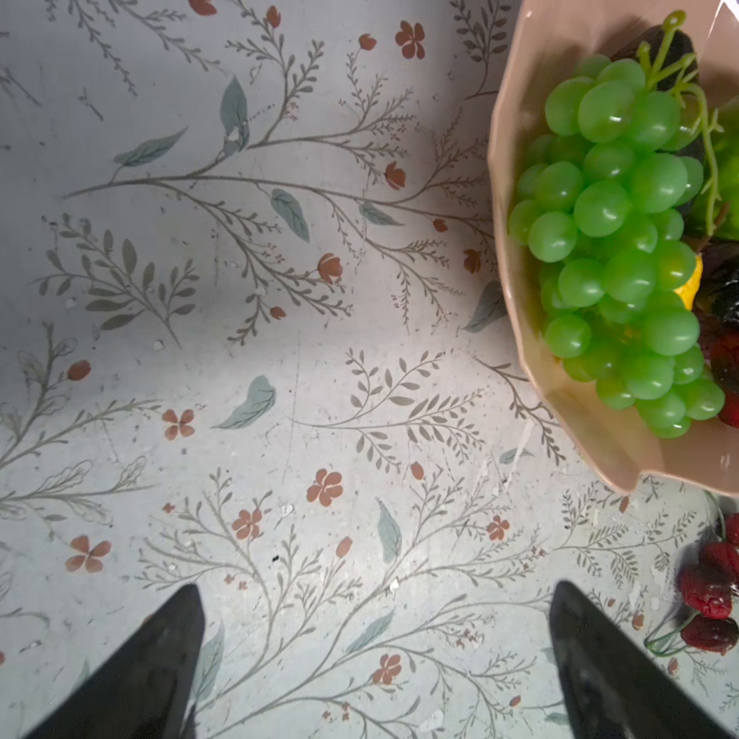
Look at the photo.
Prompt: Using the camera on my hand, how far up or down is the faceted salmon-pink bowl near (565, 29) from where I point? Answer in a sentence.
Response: In the gripper frame, the vertical correction needed to align with the faceted salmon-pink bowl near (565, 29) is 13.2 cm up.

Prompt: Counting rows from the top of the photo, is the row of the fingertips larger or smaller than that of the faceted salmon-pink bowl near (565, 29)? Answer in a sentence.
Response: The row number is larger for the fingertips.

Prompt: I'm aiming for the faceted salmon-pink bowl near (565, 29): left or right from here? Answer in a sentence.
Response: Horizontally, the faceted salmon-pink bowl near (565, 29) is offset from the gripper to the right.

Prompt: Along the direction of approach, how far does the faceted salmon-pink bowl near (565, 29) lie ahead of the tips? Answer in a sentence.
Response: For the fingertips to be even with the faceted salmon-pink bowl near (565, 29), the arm must advance 16.5 cm.

